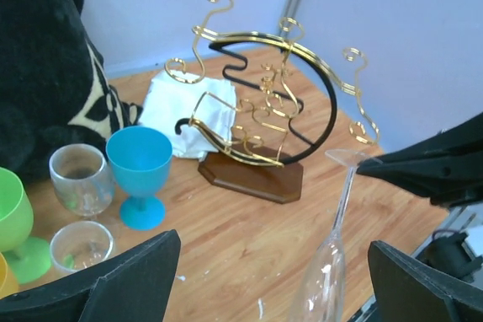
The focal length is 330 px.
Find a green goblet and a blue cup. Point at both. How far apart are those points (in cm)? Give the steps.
Green goblet: pixel (27, 255), depth ≈ 47.5 cm
Blue cup: pixel (139, 150), depth ≈ 48.6 cm
Gap in the image plane ≈ 22.4 cm
Depth gap = 48.6 - 47.5 = 1.1 cm
Distance = √(gap in the image plane² + depth gap²) = √(22.4² + 1.1²) = 22.4 cm
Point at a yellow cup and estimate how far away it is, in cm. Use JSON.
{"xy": [8, 281], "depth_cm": 31.9}
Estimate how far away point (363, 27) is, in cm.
84.1
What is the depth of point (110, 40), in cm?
70.0
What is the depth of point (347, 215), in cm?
71.1
